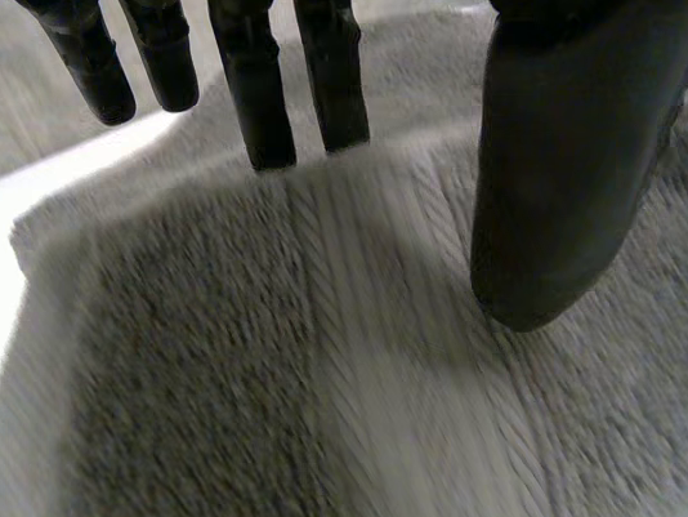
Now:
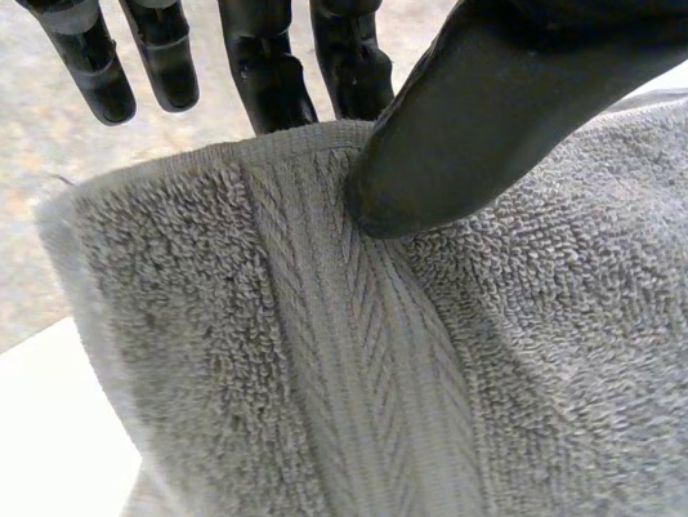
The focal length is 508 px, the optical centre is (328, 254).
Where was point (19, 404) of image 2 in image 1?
out of view
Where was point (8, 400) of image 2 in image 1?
out of view
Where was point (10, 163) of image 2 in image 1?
out of view
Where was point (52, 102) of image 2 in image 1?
out of view
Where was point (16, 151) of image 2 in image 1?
out of view
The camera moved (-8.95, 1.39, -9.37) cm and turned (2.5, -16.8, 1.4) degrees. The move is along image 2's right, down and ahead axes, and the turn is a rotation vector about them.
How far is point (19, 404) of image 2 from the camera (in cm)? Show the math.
In image 1: out of view, so can't triangulate
Estimated depth ≈ 49.0 cm
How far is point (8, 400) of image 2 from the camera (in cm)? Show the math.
In image 1: out of view, so can't triangulate
Estimated depth ≈ 50.9 cm
